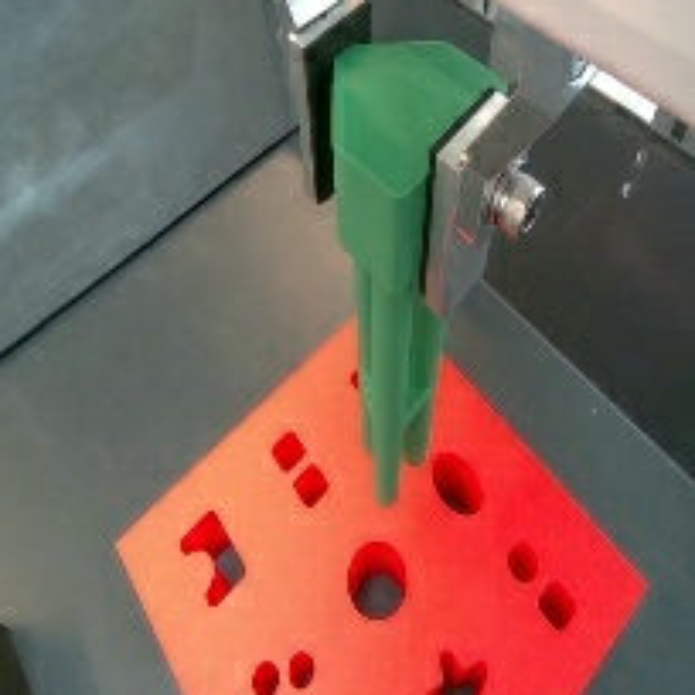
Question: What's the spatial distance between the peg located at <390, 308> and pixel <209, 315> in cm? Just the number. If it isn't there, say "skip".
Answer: 35.6

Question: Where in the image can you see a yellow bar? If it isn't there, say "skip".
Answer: skip

